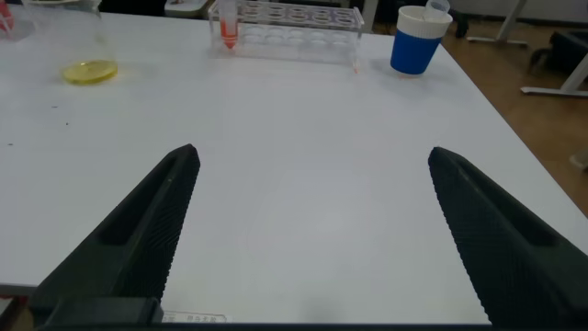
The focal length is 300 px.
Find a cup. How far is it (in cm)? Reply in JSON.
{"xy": [419, 32], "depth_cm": 43.3}
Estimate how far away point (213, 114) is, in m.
0.38
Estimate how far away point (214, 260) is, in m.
0.24
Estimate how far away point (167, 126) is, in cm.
35.9
